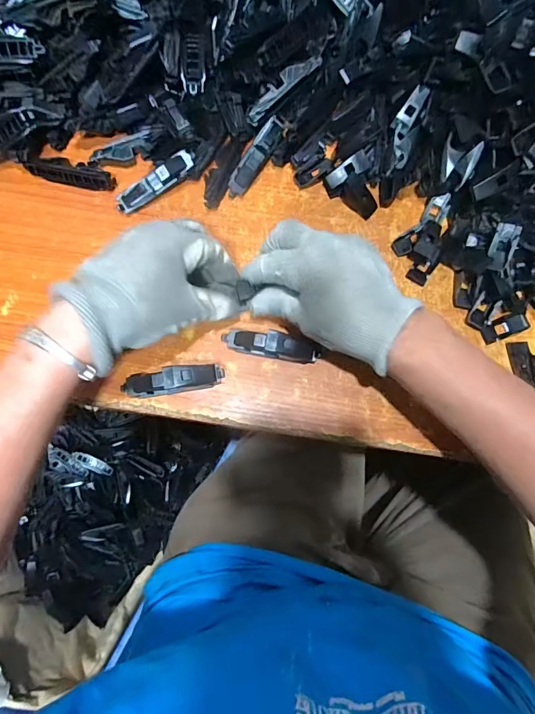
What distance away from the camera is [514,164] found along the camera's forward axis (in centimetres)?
33.1

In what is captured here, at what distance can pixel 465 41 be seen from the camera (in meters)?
0.332

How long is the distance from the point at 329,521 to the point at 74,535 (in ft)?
1.787

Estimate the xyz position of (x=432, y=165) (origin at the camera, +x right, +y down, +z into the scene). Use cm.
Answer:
(14.6, -16.8, 36.0)

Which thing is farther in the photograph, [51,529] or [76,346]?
[51,529]

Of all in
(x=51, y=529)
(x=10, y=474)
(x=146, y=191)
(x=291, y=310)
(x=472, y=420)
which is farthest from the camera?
(x=51, y=529)

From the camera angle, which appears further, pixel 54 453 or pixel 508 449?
pixel 54 453

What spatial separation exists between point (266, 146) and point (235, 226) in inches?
2.96

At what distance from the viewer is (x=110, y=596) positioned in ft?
2.434

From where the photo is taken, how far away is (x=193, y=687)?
22.4cm

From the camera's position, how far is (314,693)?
9.72 inches

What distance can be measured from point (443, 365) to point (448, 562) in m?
0.280

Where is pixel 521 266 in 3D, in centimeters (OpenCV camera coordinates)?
(22.4, -8.0, 36.1)

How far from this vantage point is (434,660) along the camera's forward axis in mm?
308

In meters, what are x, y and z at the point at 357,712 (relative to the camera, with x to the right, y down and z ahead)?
(0.053, 0.210, 0.242)

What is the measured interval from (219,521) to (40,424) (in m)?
0.216

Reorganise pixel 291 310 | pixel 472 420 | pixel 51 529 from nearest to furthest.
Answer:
1. pixel 472 420
2. pixel 291 310
3. pixel 51 529

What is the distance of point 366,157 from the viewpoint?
37.5 cm

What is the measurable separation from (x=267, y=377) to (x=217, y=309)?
0.072 meters

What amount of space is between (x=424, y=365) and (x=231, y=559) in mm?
255

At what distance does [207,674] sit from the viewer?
23.5 cm

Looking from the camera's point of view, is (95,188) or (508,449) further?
(95,188)

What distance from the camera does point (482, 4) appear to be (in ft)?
1.070
